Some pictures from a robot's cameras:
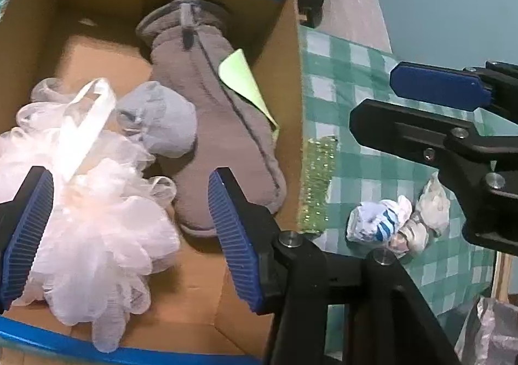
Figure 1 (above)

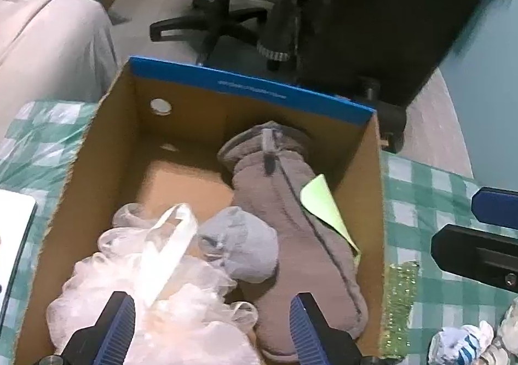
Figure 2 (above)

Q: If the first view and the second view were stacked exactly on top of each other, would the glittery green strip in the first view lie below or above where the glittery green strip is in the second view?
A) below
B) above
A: B
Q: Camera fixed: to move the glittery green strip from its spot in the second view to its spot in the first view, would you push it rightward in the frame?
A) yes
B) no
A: B
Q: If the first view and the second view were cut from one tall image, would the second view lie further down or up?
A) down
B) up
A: B
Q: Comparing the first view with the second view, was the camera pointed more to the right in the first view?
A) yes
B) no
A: A
